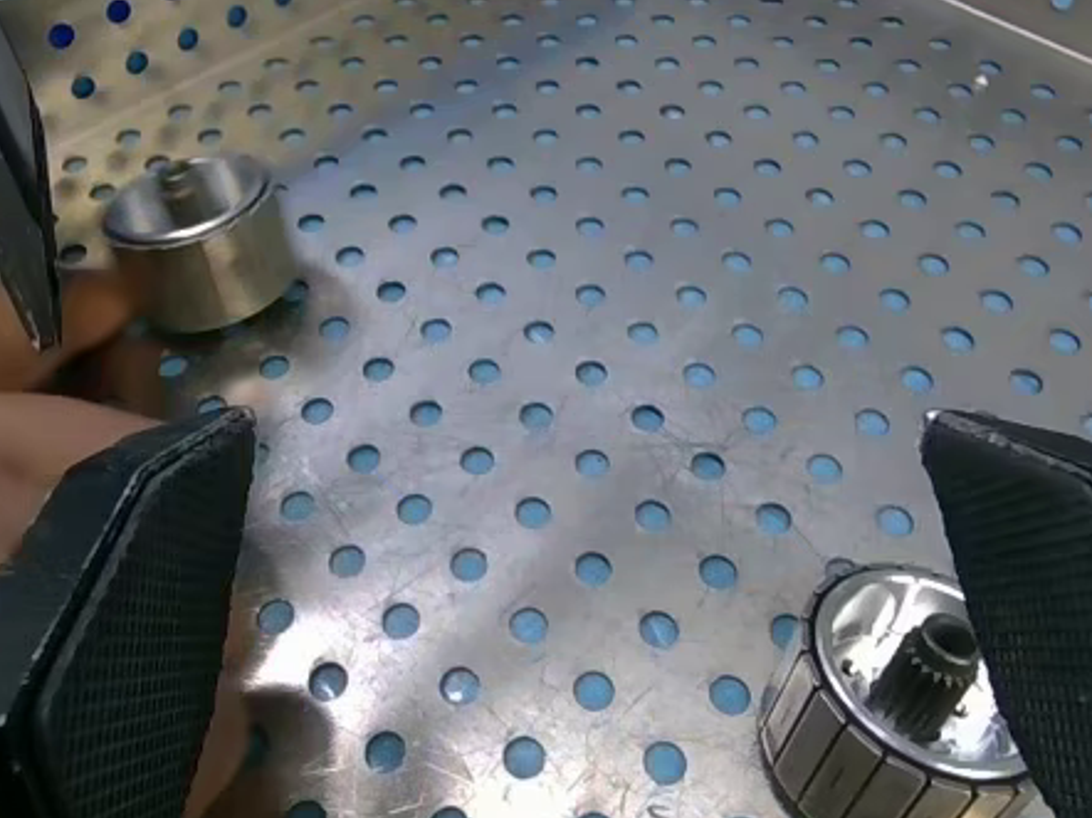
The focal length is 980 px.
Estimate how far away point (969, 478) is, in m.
0.09
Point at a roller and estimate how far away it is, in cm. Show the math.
Position in the image: (198, 236)
Edge pixels: (174, 162), (224, 328)
Size in pixels = sqrt((224 - 174)^2 + (328 - 162)^2) = 173 px
Actual size ≈ 3.6 cm
Depth = focal length * actual size / size in pixels = 980 * 3.6 / 173 = 20.4 cm
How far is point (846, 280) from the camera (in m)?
0.21
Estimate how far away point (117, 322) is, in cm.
20.4
